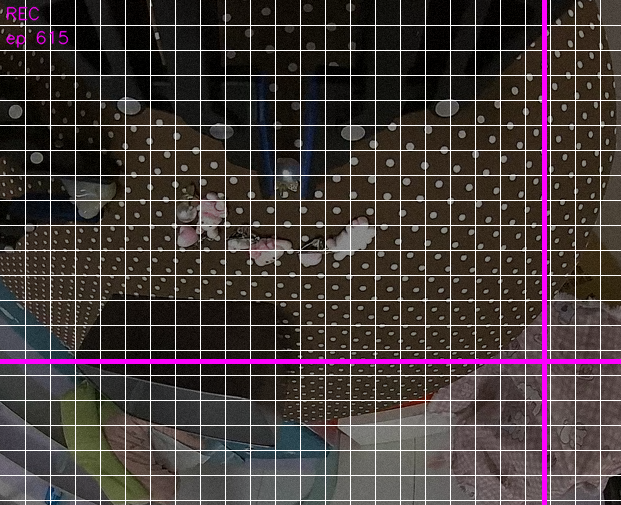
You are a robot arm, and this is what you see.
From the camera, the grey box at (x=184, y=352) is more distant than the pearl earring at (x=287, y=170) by 4.5 cm.
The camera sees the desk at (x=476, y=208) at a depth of 13.7 cm.
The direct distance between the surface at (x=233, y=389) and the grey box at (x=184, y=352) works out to 4.2 cm.
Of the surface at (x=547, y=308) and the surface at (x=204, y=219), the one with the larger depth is the surface at (x=547, y=308).
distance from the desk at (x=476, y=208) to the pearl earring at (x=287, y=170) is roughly 9.6 cm
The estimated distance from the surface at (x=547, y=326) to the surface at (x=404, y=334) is 58.1 cm.
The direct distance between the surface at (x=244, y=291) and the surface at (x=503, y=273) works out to 16.4 cm.
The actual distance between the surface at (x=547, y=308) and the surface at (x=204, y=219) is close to 75.5 cm.
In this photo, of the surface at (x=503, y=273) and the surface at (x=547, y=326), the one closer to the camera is the surface at (x=503, y=273).
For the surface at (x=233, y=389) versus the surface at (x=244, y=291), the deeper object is the surface at (x=244, y=291).
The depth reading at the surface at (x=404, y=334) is 20.1 cm.
